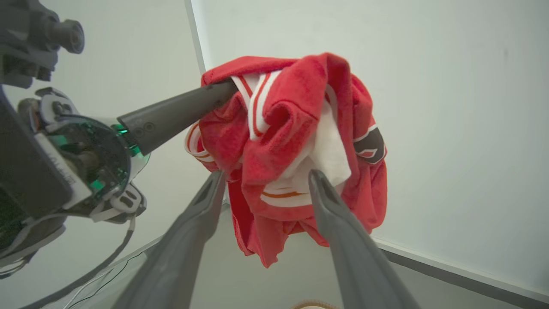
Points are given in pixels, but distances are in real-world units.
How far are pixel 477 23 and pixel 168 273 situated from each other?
59.5cm

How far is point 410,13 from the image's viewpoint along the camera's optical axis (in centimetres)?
42.1

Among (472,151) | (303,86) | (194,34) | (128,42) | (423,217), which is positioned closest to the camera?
(303,86)

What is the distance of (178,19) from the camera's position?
71.4 centimetres

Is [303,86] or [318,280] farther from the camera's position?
[318,280]

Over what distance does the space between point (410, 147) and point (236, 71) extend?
52.3 cm

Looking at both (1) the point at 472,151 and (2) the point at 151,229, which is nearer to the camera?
(1) the point at 472,151

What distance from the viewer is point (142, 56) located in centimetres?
67.3

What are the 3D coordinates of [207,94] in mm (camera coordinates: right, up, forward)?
(-46, 51, 138)

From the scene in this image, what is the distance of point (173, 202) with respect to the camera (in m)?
0.828

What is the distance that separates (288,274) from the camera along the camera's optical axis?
621mm

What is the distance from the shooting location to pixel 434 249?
0.555 m

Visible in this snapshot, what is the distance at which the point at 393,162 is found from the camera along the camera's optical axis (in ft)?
1.804

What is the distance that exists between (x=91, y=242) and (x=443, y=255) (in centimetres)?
102.0

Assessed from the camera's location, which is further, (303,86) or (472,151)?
(472,151)

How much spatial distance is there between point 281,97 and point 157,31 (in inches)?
33.15

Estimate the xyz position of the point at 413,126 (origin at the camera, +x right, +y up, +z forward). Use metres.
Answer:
(0.332, 0.106, 0.494)

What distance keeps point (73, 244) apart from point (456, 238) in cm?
104.8

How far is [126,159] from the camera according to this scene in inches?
4.36

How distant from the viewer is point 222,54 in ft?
2.699

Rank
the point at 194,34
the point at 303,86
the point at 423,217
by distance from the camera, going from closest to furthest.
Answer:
the point at 303,86 < the point at 423,217 < the point at 194,34

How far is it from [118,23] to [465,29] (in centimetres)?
89.6

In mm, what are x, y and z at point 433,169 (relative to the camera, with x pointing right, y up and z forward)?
(384, 2, 496)
